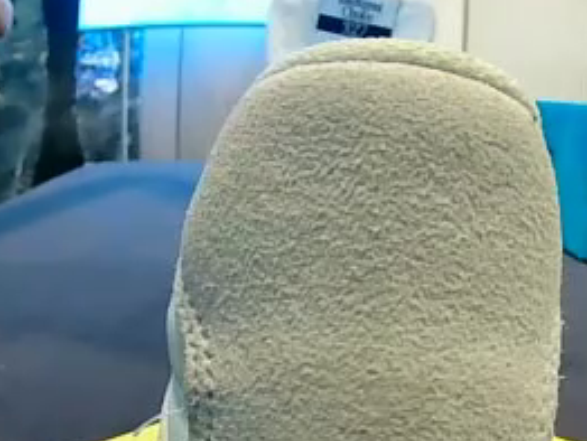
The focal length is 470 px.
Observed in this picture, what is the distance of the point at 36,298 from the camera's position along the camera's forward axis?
10.94 inches

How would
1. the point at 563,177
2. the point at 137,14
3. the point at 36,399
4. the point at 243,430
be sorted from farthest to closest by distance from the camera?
the point at 137,14, the point at 563,177, the point at 36,399, the point at 243,430

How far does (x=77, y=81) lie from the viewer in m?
2.025

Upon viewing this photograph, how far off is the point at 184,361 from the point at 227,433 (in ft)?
0.045

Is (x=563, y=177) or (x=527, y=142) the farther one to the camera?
(x=563, y=177)

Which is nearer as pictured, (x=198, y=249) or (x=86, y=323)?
(x=198, y=249)

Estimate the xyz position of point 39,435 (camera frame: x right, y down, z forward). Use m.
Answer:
(-0.103, 0.082, 0.153)

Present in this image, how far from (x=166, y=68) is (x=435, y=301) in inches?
84.69

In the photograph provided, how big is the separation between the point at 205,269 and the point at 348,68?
0.140 feet

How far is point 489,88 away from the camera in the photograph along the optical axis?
80 mm

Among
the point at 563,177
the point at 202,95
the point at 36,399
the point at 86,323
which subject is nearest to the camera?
the point at 36,399

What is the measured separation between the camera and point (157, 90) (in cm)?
203.4

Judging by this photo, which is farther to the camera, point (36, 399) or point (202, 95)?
point (202, 95)

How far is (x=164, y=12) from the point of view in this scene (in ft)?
5.459

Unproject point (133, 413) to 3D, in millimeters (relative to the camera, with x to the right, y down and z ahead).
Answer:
(-67, 77, 175)

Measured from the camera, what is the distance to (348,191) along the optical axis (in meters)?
0.074

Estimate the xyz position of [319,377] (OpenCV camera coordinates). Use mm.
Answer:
(4, 23, 67)

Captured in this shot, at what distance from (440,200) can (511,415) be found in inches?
1.45

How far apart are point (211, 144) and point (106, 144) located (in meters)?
0.520

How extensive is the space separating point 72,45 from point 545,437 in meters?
2.425

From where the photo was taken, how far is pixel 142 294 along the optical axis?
0.290 m

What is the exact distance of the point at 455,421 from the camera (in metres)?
0.063

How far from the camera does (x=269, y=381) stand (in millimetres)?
68
